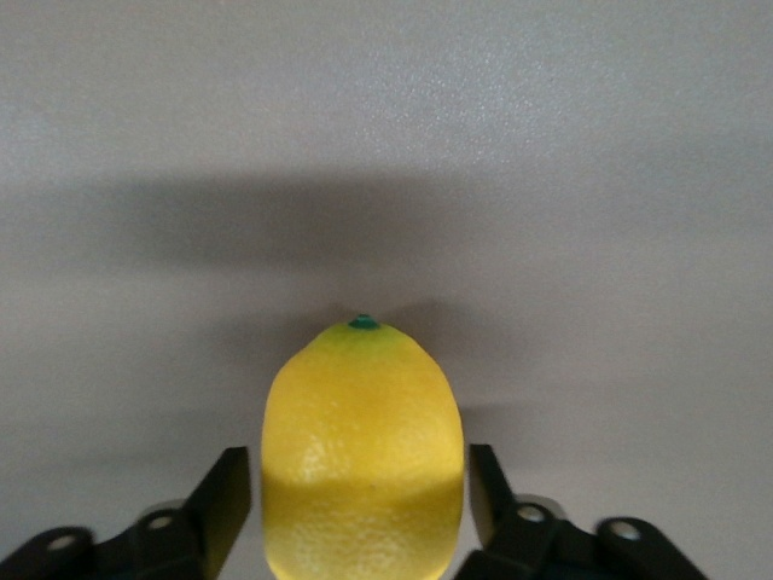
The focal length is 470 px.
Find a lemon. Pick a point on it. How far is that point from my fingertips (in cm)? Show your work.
Where the fingertips would meet: at (358, 462), depth ≈ 16.4 cm
Lemon: at (364, 446), depth ≈ 11.0 cm
Ahead = object depth - fingertip depth = 11.0 - 16.4 = -5.4 cm
Right of the fingertips ≈ 0.5 cm
Down from the fingertips ≈ -2.3 cm
Distance = √(ahead² + right² + down²) = √((-5.4)² + 0.5² + (-2.3)²) = 5.9 cm
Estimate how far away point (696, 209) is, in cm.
15.2
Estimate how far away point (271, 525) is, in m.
0.122
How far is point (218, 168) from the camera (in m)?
0.146
